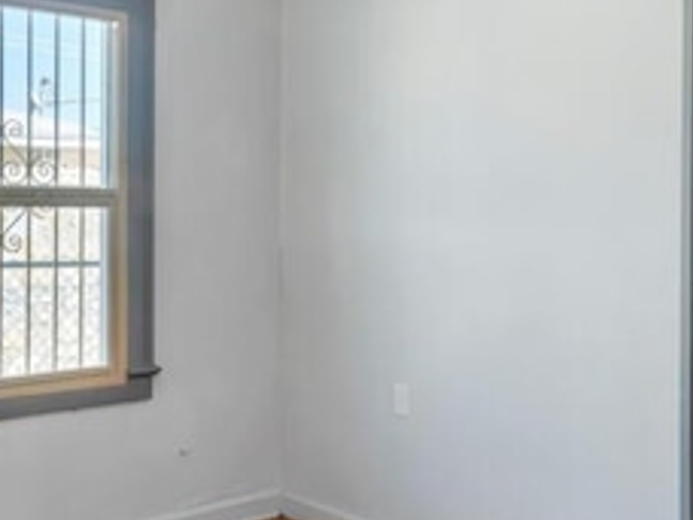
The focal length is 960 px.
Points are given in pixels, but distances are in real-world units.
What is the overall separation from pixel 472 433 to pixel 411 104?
48.5 inches

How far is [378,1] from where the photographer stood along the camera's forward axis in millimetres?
3781

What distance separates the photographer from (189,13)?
12.6 ft

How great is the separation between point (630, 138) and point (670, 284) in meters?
0.46

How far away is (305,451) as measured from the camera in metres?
4.13

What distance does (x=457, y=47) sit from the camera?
3.51 meters

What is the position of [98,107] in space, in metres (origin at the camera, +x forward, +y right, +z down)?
(3.62, -0.96, -0.59)

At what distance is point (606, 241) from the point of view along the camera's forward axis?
10.1 ft

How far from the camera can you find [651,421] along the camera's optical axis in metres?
3.00

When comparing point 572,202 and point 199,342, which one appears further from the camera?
point 199,342

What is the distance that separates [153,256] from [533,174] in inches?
58.0

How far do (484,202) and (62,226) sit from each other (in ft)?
5.07

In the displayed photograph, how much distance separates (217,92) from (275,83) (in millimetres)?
322

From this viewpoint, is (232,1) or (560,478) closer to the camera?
(560,478)

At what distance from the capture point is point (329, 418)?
13.2ft

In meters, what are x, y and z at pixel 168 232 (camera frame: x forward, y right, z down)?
(3.80, -0.72, -0.11)

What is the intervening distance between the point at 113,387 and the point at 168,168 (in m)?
0.89

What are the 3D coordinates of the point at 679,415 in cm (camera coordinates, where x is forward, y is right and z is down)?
(292, 95, 45)

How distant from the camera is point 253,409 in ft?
13.5

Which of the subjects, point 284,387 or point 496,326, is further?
point 284,387

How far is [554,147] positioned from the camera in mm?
3222
